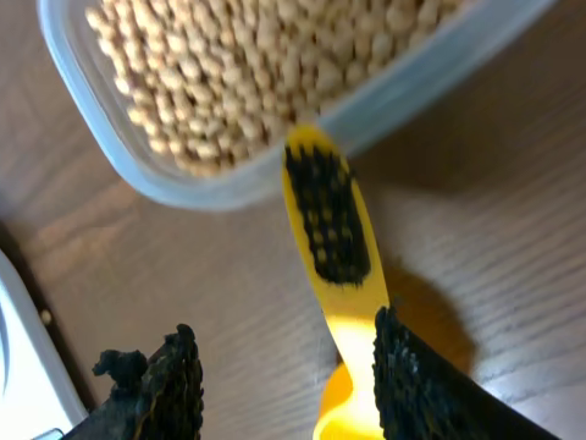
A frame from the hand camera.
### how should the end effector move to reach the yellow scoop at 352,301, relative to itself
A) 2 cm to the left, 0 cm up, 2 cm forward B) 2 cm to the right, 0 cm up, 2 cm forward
B

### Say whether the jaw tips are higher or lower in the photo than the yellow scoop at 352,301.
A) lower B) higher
A

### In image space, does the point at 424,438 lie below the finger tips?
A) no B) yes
B

